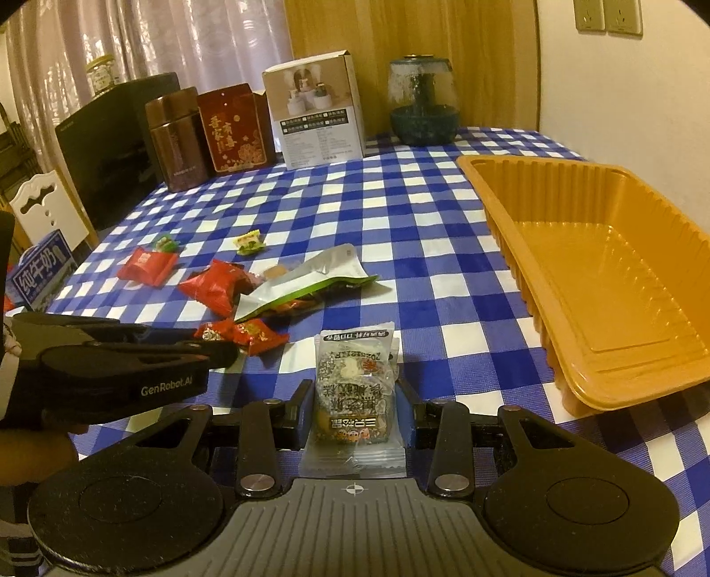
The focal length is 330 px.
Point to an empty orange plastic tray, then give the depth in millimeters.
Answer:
(590, 284), 225 millimeters

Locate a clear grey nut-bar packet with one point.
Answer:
(353, 391)

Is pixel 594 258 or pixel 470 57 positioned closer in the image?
pixel 594 258

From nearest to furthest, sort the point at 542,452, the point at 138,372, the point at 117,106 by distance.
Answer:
the point at 542,452
the point at 138,372
the point at 117,106

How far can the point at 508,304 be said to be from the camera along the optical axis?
0.22 m

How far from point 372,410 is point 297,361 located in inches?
3.78

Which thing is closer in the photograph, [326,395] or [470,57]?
[326,395]

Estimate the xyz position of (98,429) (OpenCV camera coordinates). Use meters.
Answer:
(-0.191, 0.092, 0.181)

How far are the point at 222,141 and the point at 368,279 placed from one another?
1.509 feet

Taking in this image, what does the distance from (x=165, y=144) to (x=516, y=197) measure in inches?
22.86

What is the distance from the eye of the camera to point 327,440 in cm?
12.7

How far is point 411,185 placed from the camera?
40.4cm

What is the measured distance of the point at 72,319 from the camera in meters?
0.15

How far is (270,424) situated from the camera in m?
0.08

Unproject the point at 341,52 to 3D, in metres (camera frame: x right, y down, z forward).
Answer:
(-0.019, -0.403, 0.413)

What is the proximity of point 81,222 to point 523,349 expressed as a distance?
168.2 cm

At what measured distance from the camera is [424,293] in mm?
247

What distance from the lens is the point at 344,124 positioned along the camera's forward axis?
47.1 centimetres

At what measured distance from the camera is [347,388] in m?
0.14
